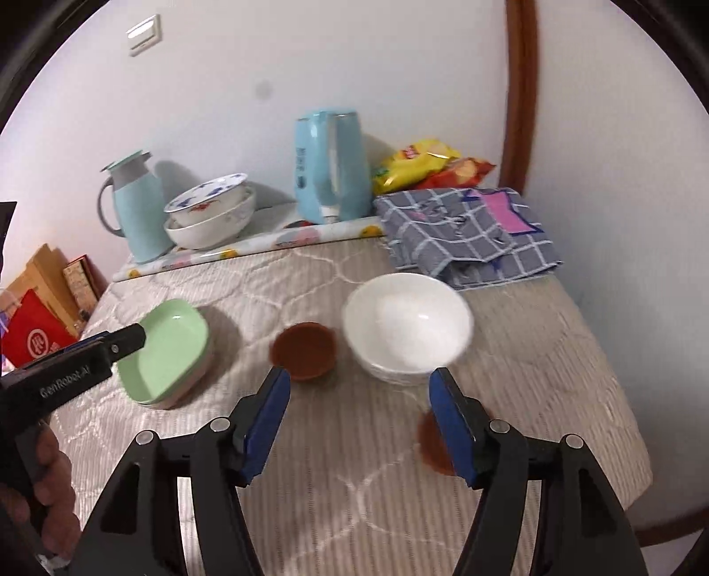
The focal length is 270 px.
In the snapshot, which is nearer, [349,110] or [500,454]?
[500,454]

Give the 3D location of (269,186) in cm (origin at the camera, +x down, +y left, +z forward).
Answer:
(-25.6, 20.2, 54.4)

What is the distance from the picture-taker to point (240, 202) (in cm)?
44.6

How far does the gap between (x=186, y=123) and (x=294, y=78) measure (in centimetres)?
24.8

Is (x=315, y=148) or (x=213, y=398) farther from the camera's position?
(x=315, y=148)

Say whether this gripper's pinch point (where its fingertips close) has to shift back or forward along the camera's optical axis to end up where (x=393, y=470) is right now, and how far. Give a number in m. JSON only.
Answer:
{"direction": "forward", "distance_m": 0.076}

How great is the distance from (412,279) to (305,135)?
0.30 metres

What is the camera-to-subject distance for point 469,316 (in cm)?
24.4

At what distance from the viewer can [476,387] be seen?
0.834ft

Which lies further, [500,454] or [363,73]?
[363,73]

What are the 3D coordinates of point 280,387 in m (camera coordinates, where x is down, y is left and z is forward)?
(0.034, 0.031, 0.102)

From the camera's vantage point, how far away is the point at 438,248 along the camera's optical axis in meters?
0.32

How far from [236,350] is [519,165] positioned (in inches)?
27.15

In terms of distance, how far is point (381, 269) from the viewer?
39.0 centimetres

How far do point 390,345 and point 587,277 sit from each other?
43.0 centimetres

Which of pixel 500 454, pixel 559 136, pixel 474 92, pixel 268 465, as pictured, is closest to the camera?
pixel 500 454

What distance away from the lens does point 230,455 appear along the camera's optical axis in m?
0.06

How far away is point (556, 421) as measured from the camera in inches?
8.35

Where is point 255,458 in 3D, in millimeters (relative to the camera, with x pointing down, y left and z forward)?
(48, 32, 69)

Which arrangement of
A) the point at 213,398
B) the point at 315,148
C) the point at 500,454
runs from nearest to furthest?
1. the point at 500,454
2. the point at 213,398
3. the point at 315,148

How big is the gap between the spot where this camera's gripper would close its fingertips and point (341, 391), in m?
0.15

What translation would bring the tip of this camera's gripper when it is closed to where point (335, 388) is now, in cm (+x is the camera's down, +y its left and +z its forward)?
(5.1, 2.6, 13.6)

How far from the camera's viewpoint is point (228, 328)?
1.074 feet

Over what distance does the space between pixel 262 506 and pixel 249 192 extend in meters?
0.51

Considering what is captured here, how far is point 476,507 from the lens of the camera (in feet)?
0.56

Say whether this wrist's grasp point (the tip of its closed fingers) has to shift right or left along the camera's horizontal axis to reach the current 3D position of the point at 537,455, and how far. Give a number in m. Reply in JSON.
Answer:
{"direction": "right", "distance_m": 0.054}

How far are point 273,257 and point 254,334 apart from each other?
15.7 cm
